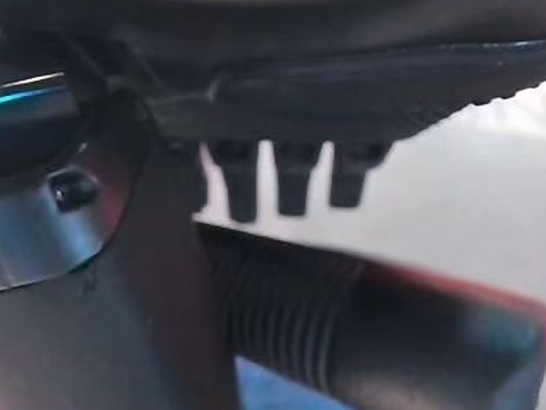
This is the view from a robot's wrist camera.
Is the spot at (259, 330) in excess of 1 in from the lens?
Yes.
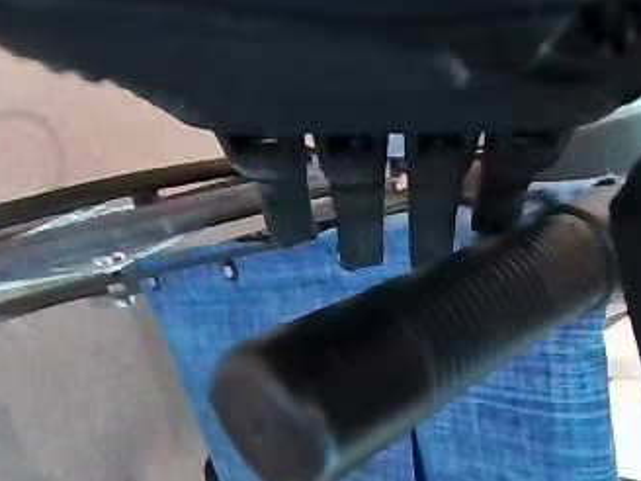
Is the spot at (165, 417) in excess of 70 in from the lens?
No.
